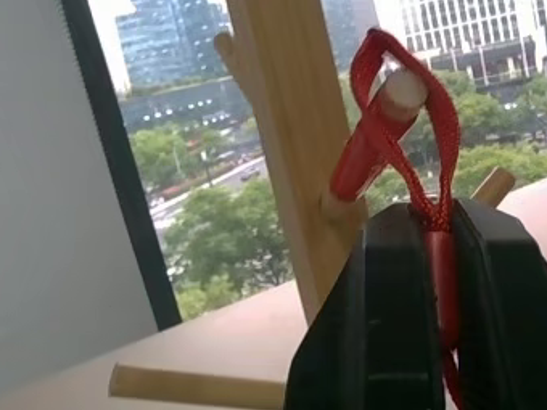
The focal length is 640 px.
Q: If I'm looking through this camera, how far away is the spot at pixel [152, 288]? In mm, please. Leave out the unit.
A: 833
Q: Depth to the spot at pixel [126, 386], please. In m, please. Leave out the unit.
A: 0.170
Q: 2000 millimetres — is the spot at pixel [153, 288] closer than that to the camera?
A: yep
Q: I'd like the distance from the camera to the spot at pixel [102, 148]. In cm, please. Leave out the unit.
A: 80.1
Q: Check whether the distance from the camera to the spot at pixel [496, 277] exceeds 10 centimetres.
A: nope
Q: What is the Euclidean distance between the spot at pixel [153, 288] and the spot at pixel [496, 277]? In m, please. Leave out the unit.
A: 0.789
